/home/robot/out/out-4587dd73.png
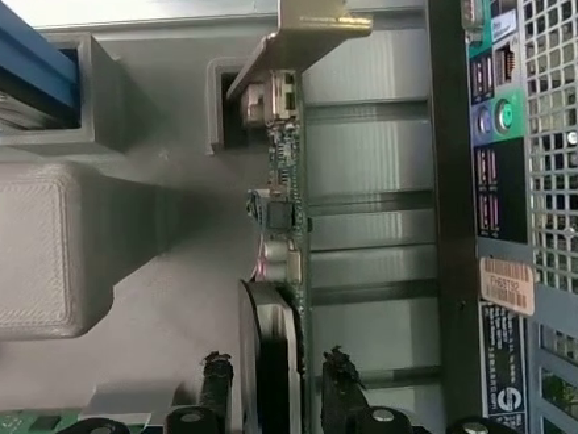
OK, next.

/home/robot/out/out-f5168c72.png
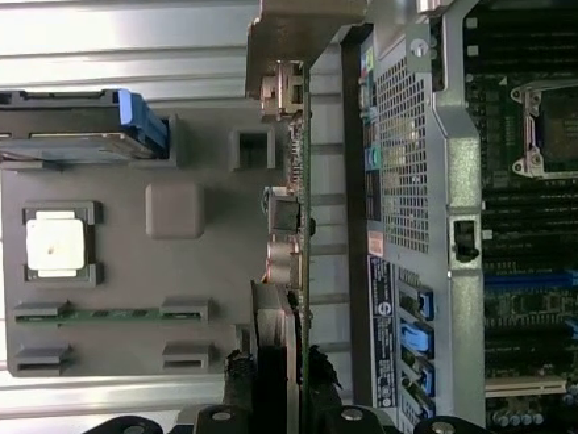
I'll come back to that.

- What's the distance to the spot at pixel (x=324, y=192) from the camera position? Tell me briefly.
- Roughly 417 mm from the viewpoint.
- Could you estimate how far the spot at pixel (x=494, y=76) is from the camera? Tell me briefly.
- Estimated at 405 mm.
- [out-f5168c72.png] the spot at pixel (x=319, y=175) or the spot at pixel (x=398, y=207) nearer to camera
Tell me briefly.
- Looks like the spot at pixel (x=398, y=207).
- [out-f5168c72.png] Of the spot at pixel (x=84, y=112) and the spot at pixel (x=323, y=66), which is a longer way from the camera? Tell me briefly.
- I'd go with the spot at pixel (x=323, y=66).
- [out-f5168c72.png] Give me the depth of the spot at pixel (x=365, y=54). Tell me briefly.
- 381 mm from the camera.
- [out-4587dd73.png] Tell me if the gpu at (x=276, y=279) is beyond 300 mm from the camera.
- no
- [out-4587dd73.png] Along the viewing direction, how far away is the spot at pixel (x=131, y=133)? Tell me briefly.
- 214 mm.
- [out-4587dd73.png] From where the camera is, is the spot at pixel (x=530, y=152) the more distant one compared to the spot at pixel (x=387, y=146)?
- no
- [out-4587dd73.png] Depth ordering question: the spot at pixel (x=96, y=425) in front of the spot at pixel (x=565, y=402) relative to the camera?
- yes
